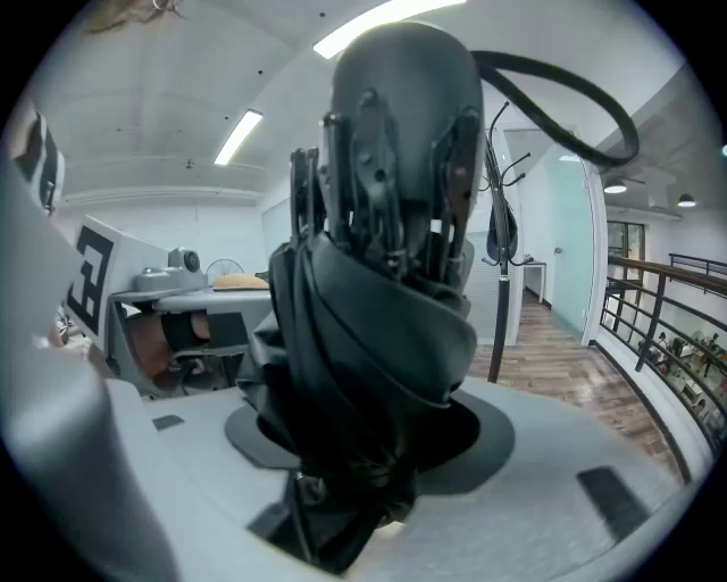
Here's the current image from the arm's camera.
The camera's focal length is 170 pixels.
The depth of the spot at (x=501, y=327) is 0.6 m.
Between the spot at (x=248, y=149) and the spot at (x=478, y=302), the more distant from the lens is the spot at (x=248, y=149).
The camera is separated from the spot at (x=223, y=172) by 2.4 m.
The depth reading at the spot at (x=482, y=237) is 1.5 m.
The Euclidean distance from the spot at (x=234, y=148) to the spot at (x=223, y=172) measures 1.1 m.
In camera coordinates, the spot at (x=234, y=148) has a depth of 1.8 m.
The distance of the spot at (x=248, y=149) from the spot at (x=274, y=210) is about 1.4 m.
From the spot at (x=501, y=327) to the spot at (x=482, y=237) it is 1.3 m.
